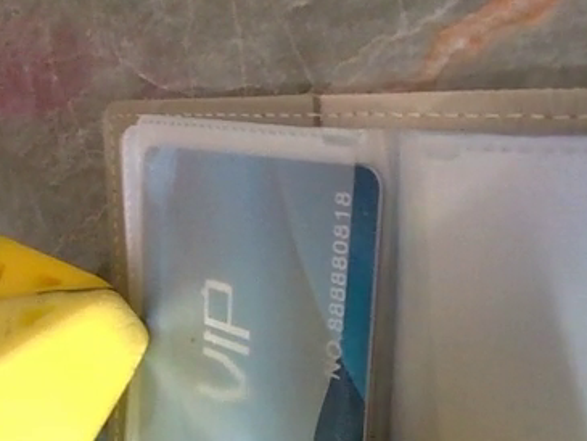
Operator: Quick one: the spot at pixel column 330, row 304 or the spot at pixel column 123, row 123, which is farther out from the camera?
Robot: The spot at pixel column 123, row 123 is more distant.
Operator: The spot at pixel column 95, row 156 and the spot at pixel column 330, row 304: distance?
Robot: That's roughly 0.077 m.
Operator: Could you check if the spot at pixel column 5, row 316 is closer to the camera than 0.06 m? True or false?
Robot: false
